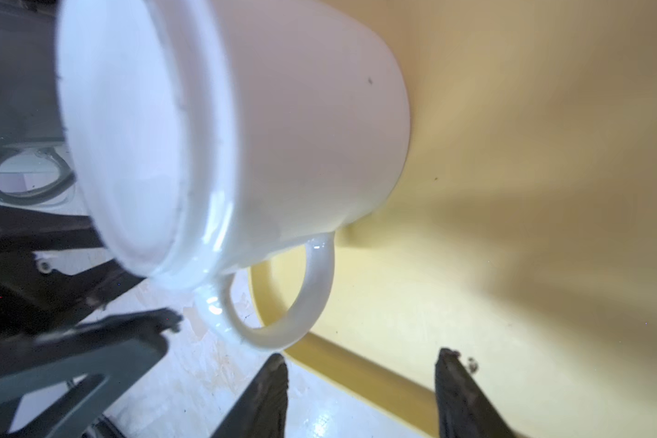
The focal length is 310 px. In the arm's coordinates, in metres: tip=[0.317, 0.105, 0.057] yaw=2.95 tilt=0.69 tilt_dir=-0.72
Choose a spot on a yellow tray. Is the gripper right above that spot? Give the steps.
Yellow tray: at (588, 242)
Where the gripper would land: (415, 307)
Offset right in the picture ≈ 0.055 m
Offset up in the picture ≈ 0.036 m
Picture right, in the arm's axes = (cos(yaw), sin(yaw)) = (cos(2.95), sin(2.95)) = (-0.982, 0.190)
Picture up, in the arm's axes = (-sin(yaw), cos(yaw)) = (-0.190, -0.982)
Move = offset right × picture right + offset up × picture up = 0.055 × (-0.982, 0.190) + 0.036 × (-0.190, -0.982) = (-0.061, -0.025) m
Goal = tip + move = (0.317, 0.105) + (-0.061, -0.025) = (0.256, 0.080) m
Length of the move = √((-0.061)² + (-0.025)²) = 0.066 m
Lined up (within 0.02 m)? 0.066 ≥ 0.02, so no
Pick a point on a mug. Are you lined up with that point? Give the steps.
Mug: at (191, 111)
Where the gripper would land: (415, 307)
Offset right in the picture ≈ -0.007 m
Offset up in the picture ≈ 0.069 m
Picture right, in the arm's axes = (cos(yaw), sin(yaw)) = (cos(2.95), sin(2.95)) = (-0.982, 0.190)
Picture up, in the arm's axes = (-sin(yaw), cos(yaw)) = (-0.190, -0.982)
Move = offset right × picture right + offset up × picture up = -0.007 × (-0.982, 0.190) + 0.069 × (-0.190, -0.982) = (-0.006, -0.069) m
Goal = tip + move = (0.317, 0.105) + (-0.006, -0.069) = (0.311, 0.036) m
Length of the move = √((-0.006)² + (-0.069)²) = 0.069 m
Lined up (within 0.02 m)? 0.069 ≥ 0.02, so no
